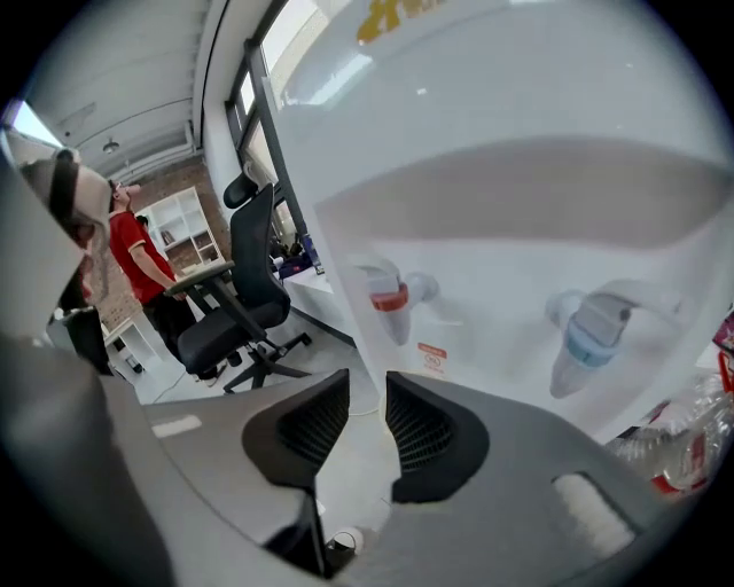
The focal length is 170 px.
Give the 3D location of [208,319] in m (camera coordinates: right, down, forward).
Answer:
(-0.817, 0.157, 0.696)

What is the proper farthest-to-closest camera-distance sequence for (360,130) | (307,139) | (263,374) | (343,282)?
(263,374), (343,282), (307,139), (360,130)

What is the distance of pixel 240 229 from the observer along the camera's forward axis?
82.1 cm

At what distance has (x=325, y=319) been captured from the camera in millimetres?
1102

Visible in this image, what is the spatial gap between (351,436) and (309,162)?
2.657ft

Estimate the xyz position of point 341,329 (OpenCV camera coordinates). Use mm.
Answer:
(-160, 243, 1008)

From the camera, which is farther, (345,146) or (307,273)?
(307,273)

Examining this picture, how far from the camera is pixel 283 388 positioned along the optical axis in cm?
6.6

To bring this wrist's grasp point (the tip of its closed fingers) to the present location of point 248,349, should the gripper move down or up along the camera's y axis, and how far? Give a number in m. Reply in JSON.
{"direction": "down", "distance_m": 0.288}

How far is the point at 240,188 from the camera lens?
0.720 m

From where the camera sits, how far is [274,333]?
1.346 metres

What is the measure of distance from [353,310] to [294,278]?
4.104ft

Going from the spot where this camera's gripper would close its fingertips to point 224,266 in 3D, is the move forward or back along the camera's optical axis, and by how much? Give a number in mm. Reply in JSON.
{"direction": "forward", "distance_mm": 355}

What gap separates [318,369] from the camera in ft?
2.971

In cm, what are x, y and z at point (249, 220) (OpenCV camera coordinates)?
(-61.4, -35.2, 76.4)

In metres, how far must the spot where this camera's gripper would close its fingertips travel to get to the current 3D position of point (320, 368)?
0.934

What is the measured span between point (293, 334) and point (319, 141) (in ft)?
4.499

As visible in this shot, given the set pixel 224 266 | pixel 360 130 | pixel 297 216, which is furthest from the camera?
pixel 297 216

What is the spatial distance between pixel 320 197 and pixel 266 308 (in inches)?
28.59

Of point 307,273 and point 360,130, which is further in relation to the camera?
point 307,273

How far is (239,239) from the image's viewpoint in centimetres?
82.9

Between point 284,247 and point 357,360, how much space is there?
50.64 inches

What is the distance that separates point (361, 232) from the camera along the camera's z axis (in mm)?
123

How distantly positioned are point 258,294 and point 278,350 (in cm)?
30.4

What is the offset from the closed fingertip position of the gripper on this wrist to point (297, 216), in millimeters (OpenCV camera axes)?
(-515, -592, 1076)

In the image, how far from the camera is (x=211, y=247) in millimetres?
1967

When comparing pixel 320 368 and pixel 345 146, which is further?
pixel 320 368
